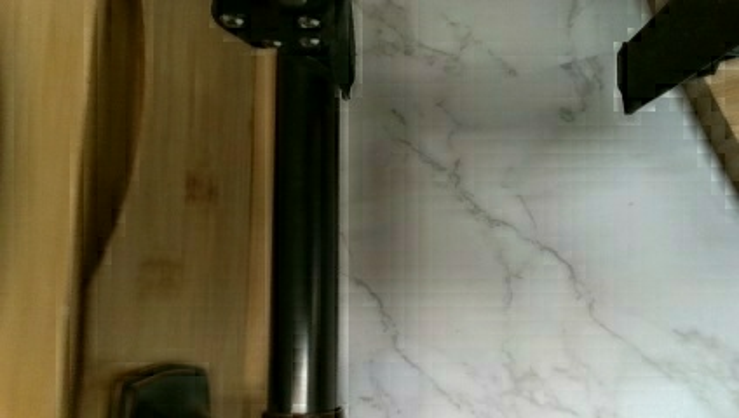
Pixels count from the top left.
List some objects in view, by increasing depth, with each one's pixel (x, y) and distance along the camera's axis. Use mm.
wooden board: [46, 46], 149 mm
black metal tube: [304, 343], 163 mm
black plastic part: [164, 391], 167 mm
wooden board: [180, 277], 187 mm

